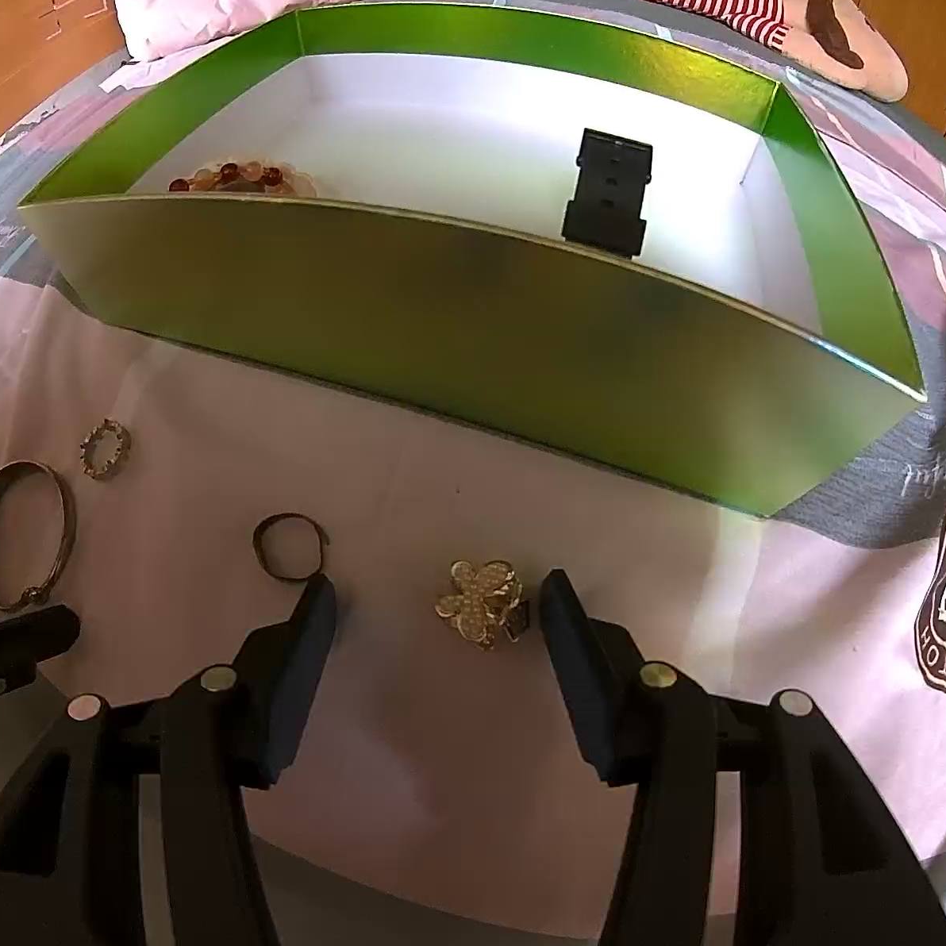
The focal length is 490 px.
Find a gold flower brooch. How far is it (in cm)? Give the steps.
Position in the image: (482, 601)
Endpoints: (435, 606), (526, 604)
Size in pixels = sqrt((526 - 435)**2 + (606 - 604)**2) = 91 px
Actual size ~ 2.3 cm
Distance = focal length * actual size / size in pixels = 490 * 2.3 / 91 = 12.4 cm
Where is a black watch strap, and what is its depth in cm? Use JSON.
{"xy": [607, 193], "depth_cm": 10.8}
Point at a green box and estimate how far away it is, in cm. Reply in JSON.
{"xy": [448, 315], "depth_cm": 10.3}
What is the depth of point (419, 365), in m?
0.125
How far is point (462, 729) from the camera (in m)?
0.109
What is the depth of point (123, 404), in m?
0.152
